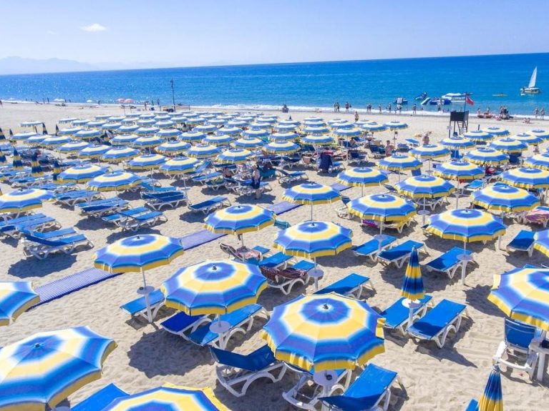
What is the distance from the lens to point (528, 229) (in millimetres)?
12949

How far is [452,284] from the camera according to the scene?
9.94 metres

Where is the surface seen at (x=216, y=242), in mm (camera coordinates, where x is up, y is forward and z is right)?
(-1149, 13031, -1777)

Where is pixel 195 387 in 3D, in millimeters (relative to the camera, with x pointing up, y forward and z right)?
(-3107, 7230, -1349)

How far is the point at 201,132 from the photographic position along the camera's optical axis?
2780 cm

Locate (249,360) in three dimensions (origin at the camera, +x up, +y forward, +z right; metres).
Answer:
(-2.52, 6.82, -0.40)

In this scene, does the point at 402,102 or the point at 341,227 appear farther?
the point at 402,102

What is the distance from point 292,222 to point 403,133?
72.0 feet

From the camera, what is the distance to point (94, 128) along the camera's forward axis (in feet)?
99.4

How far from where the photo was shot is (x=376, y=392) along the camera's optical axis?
602cm

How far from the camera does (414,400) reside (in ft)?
21.3

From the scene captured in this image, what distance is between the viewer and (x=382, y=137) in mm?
31901

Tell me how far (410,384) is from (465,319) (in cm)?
248

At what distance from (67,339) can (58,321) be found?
400 cm

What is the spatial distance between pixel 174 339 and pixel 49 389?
11.5ft

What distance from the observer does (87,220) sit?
15.7 metres

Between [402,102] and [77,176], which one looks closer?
[77,176]

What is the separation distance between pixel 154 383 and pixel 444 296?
642cm

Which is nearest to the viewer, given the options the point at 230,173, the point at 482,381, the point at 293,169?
the point at 482,381

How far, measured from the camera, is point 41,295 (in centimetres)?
1037

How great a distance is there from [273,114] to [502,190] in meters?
39.5

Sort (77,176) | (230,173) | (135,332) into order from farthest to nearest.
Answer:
(230,173)
(77,176)
(135,332)

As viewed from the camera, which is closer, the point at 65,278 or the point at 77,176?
the point at 65,278
